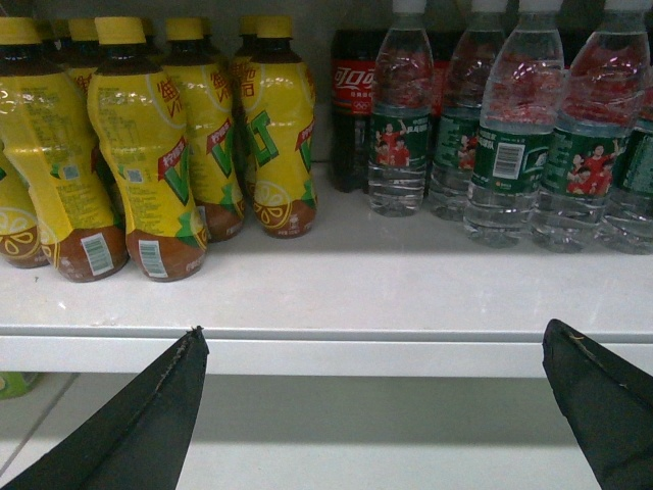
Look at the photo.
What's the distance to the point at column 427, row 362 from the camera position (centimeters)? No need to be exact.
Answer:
31 centimeters
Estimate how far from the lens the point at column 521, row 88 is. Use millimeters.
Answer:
343 millimeters
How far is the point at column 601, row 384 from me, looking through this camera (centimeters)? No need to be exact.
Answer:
8 centimeters
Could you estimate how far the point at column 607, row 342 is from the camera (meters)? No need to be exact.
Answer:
0.31 meters
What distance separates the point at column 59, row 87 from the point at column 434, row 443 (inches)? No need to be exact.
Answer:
21 inches
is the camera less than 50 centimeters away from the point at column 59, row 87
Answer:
yes
